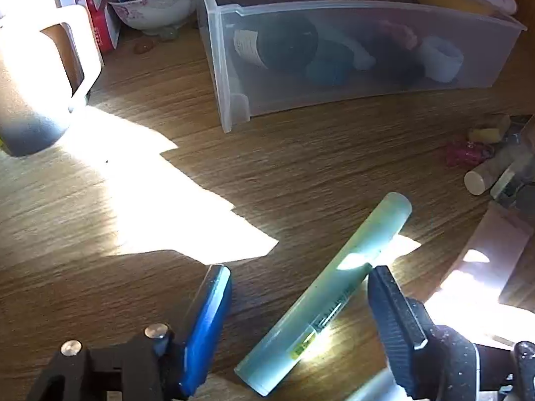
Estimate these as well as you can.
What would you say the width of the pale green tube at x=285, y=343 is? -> approx. 1.5 cm
